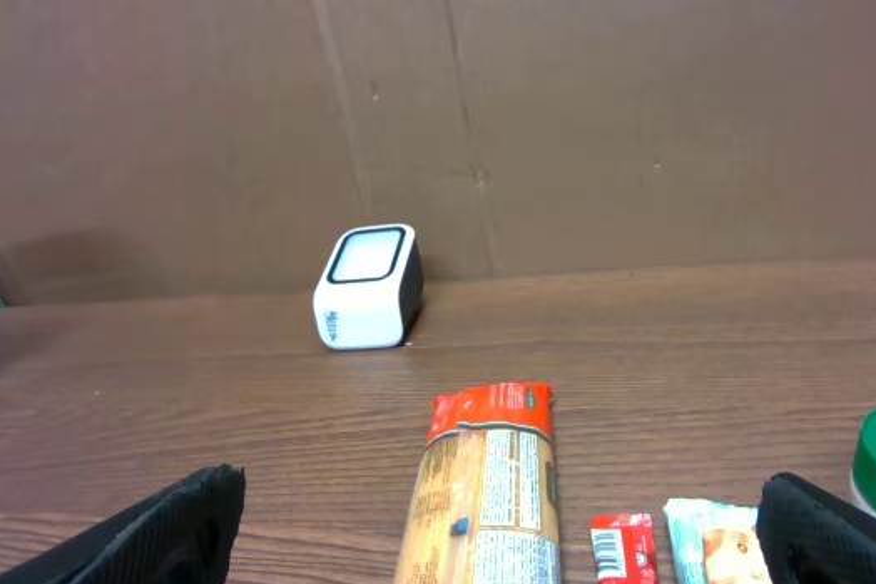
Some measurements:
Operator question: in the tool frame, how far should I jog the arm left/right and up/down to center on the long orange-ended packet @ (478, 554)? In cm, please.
1.2 centimetres left and 15.1 centimetres down.
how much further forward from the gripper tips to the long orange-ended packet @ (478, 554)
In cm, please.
11.6 centimetres.
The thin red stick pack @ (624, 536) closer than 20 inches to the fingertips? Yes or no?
Yes.
